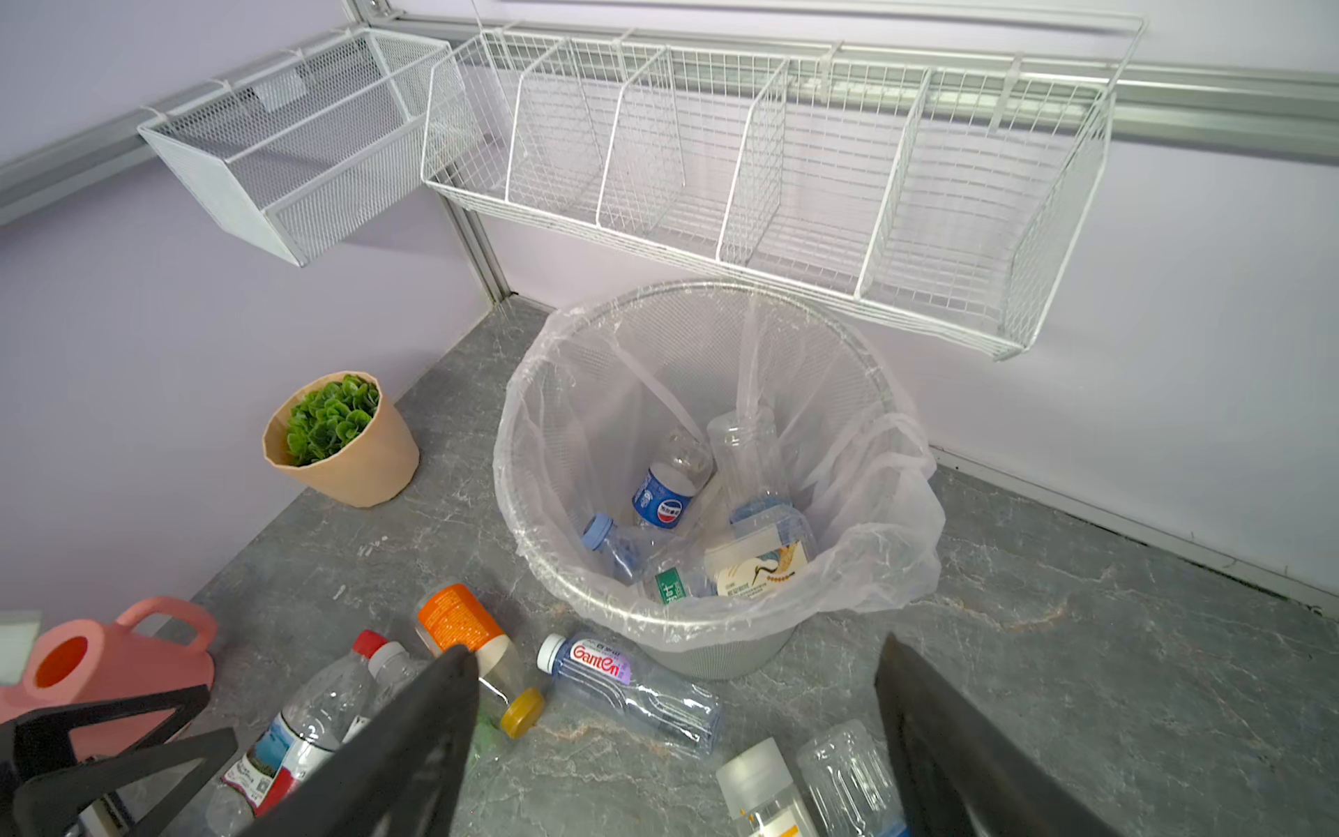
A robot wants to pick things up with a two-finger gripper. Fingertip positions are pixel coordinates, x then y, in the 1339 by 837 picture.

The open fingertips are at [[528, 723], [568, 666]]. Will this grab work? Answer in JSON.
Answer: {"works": false, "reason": "finger_hits_object"}

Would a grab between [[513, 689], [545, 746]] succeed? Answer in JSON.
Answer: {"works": true}

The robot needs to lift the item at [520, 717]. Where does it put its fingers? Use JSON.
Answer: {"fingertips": [[506, 743], [551, 688]]}

